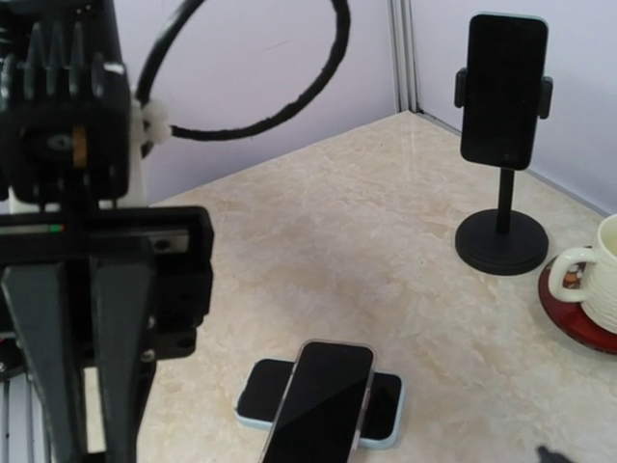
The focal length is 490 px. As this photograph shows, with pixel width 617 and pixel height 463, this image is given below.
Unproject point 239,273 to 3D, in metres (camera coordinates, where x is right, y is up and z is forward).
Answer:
(-0.081, -0.052, 0.614)

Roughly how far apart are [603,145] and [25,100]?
662mm

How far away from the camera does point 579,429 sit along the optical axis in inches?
14.57

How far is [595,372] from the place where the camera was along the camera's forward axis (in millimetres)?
411

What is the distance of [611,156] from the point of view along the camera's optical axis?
57.0 centimetres

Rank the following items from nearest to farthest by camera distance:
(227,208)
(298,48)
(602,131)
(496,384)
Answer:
(496,384) → (602,131) → (227,208) → (298,48)

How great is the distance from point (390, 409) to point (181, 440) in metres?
0.195

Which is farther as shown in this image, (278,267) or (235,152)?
(235,152)

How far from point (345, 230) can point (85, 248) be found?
1.664ft

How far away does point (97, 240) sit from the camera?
0.166 metres

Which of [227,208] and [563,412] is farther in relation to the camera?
[227,208]

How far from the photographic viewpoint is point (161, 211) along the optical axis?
0.186 m

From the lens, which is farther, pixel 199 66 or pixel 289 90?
pixel 289 90

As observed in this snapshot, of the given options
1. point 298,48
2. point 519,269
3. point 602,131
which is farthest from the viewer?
point 298,48

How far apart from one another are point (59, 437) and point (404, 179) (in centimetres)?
65.5

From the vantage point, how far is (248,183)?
2.599 ft

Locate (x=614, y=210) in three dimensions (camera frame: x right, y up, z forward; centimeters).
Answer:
(42.0, 2.9, 59.8)

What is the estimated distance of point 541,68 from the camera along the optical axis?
15.64 inches

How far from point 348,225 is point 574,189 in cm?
33.1

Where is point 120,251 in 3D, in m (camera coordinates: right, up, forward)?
(-0.063, -0.007, 0.163)

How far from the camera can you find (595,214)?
0.589 meters

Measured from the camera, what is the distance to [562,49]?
0.578 meters

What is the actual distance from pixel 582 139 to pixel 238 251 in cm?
49.0
